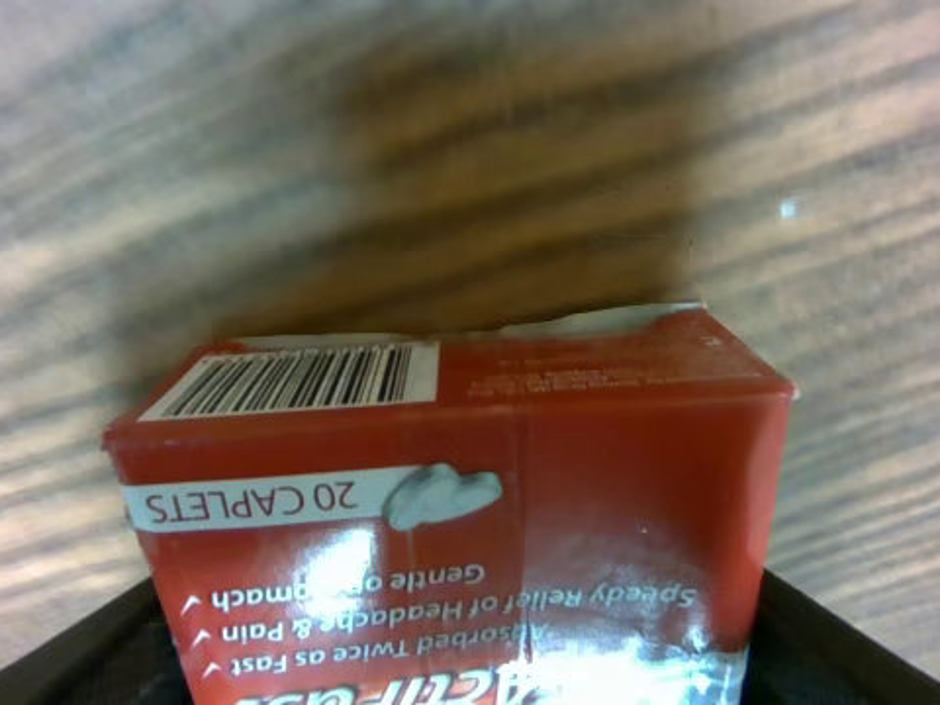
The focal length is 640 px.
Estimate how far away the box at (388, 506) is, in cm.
6.6
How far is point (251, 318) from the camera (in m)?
0.09
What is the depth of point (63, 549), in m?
0.11
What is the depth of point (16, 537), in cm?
10.8
